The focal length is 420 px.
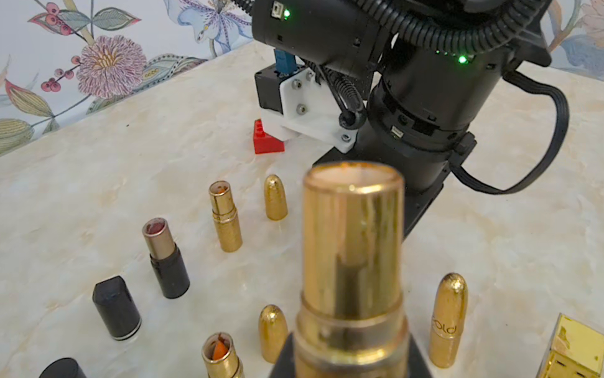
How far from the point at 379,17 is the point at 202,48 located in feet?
1.840

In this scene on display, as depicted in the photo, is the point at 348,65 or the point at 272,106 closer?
the point at 348,65

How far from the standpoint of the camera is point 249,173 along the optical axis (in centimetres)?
44.6

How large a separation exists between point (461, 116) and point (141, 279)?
0.924 ft

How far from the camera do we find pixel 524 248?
34.6cm

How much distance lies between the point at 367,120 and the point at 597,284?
9.39 inches

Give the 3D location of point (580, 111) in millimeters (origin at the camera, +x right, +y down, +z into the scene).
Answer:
(343, -88, 473)

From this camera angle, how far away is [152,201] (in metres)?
0.430

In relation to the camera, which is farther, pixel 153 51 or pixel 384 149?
pixel 153 51

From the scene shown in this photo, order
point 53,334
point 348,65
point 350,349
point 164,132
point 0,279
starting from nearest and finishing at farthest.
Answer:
point 350,349 → point 348,65 → point 53,334 → point 0,279 → point 164,132

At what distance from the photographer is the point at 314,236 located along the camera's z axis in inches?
2.80

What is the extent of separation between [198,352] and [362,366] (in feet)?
0.872

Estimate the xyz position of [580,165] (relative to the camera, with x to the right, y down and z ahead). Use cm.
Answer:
(29.2, -2.3, 40.9)

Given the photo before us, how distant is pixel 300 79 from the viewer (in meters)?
0.279

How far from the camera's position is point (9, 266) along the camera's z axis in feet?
1.277

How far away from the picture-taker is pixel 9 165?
1.600 feet

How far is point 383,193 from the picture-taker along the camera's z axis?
0.221 feet
